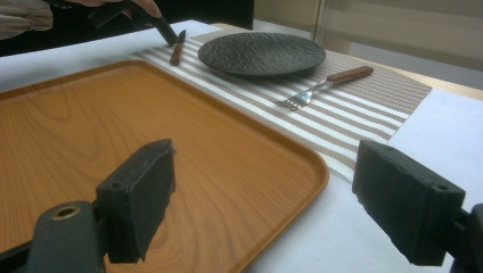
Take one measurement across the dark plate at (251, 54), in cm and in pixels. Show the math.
Real size ~ 20.5 cm
Opposite edges: (198, 54), (325, 54)
Apparent size = 325 - 198 = 127 px
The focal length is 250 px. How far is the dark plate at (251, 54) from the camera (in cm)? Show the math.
Distance from the camera = focal length * real size / apparent size = 250 * 20.5 / 127 = 40.4 cm
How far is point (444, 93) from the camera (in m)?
0.339
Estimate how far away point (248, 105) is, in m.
0.312
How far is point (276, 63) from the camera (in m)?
0.400
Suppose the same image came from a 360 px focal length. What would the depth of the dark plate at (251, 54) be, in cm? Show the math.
Distance from the camera = focal length * real size / apparent size = 360 * 20.5 / 127 = 58.1 cm
